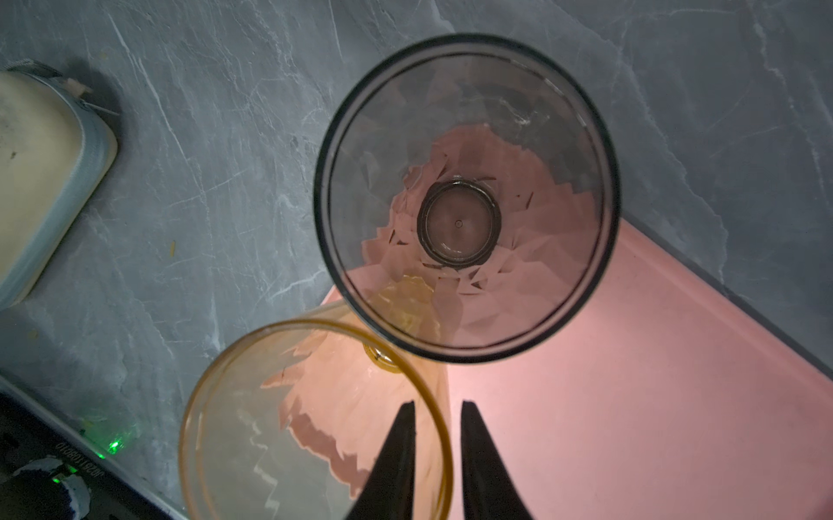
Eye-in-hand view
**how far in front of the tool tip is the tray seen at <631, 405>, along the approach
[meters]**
Roughly 0.09m.

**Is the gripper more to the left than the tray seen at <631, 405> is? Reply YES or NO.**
YES

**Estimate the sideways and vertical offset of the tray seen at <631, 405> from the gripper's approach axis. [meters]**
0.15m to the right / 0.10m down.

